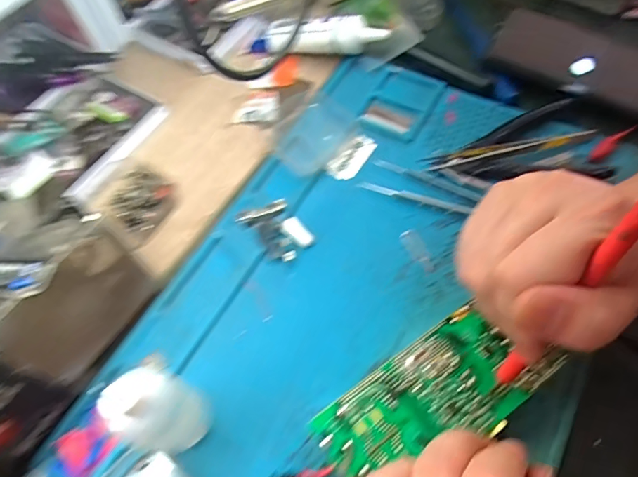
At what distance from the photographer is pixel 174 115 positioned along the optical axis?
14.81 inches

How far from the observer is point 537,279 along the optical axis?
164mm

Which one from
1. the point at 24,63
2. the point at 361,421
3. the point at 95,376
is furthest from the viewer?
the point at 24,63

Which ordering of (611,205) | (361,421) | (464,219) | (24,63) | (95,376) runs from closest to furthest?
(611,205)
(361,421)
(95,376)
(464,219)
(24,63)

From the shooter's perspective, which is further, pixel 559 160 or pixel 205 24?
pixel 205 24

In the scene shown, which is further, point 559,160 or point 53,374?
point 559,160

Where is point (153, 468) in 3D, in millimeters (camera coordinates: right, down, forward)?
(-90, 126, 241)

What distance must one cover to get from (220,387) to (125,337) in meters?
0.072

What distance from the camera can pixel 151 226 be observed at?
1.047 ft

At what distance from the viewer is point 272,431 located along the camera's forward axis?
0.822 feet

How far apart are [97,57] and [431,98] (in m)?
0.294

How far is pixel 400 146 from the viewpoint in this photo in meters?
0.334

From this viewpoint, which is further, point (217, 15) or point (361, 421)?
point (217, 15)

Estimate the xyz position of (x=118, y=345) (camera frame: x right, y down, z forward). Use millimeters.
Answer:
(-127, 68, 278)

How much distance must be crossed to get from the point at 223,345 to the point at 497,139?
241mm

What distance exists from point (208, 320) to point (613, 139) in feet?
1.026

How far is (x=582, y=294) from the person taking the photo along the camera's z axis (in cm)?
15.9

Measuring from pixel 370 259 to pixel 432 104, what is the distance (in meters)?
0.147

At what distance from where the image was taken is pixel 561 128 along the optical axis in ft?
1.067

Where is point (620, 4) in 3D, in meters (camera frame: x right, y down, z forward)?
(0.263, -0.204, 0.384)

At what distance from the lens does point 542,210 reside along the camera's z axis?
7.01 inches

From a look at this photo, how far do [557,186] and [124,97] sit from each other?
0.351 metres

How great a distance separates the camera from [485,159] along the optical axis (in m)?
0.315
